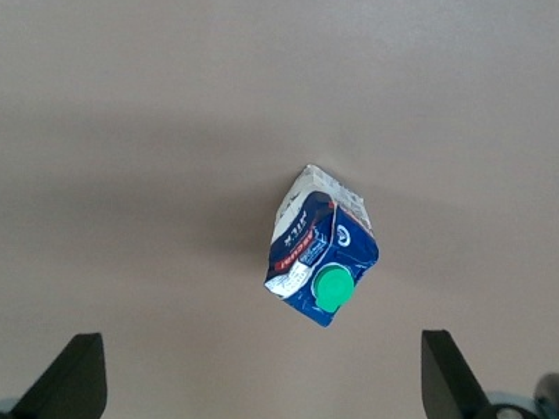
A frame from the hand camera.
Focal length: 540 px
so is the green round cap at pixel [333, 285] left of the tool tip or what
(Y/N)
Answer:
N
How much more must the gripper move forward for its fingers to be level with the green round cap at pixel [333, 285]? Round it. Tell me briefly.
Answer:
Estimated 25 cm.
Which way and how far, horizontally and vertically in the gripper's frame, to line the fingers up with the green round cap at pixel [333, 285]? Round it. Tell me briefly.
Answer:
Go 4 cm right and 8 cm down.
